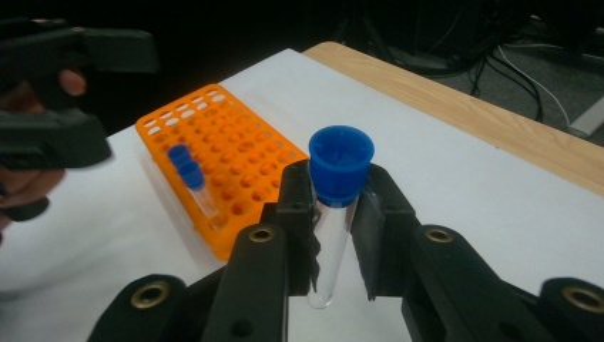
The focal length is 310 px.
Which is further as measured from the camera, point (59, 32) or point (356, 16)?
point (356, 16)

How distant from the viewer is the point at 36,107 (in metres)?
0.19

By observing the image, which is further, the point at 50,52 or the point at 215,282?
the point at 50,52

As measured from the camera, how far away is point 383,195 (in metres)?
0.08

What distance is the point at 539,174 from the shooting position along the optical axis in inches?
12.33

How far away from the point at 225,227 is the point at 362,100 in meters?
0.28

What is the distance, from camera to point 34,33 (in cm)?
17.9

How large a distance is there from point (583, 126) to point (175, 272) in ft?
4.80

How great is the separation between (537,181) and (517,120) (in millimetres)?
127

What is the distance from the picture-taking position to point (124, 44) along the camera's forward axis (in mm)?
195

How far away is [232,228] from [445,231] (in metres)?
0.22

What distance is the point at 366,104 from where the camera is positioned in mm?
433

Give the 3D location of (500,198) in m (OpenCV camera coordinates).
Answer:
(0.195, 0.027, 0.300)

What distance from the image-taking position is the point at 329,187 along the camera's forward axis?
0.08 meters

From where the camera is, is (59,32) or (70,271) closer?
(59,32)

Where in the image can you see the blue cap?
(341, 164)

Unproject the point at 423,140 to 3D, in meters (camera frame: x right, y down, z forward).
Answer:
(0.147, -0.036, 0.371)

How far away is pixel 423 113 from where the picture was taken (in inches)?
15.88
